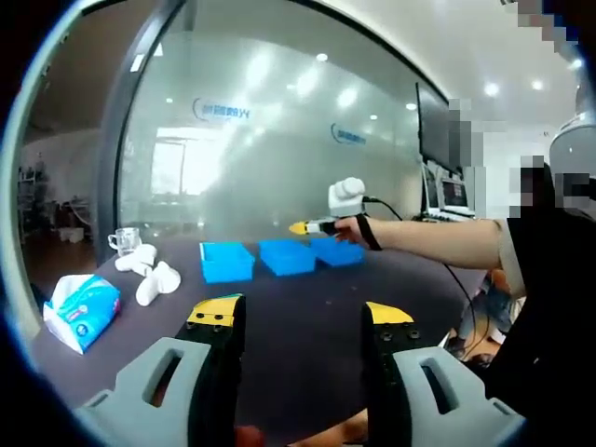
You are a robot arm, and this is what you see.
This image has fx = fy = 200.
Which lies at a shorter distance from the camera: the spot at pixel (416,262) or the dark desk at pixel (307,298)? Tell me briefly.
The dark desk at pixel (307,298), I think.
depth of the spot at pixel (233,114)
Tell me briefly.
67.0 cm or so.
From this vantage point, how far off is the spot at pixel (353,74)? Tell me briefly.
It's about 93.6 cm away.
Depth of the spot at pixel (162,243) from the viewer? Tell me briefly.
That's 58.8 cm.
What depth would a depth sensor at the camera report for the spot at pixel (385,150)? Tell me briefly.
It's roughly 111.6 cm from the lens.
